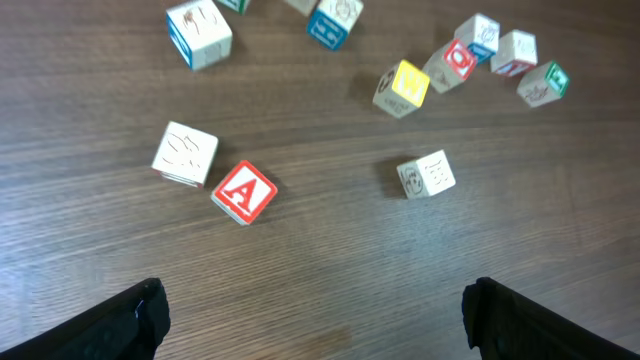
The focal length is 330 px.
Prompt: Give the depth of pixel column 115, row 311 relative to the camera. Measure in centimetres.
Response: 7.3

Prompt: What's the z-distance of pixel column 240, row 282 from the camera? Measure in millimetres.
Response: 221

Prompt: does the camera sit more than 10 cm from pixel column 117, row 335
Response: No.

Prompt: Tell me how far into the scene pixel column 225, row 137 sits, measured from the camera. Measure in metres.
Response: 0.232

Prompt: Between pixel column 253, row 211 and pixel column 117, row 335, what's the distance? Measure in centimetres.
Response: 12.8

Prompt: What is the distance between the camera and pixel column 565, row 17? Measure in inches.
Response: 15.6

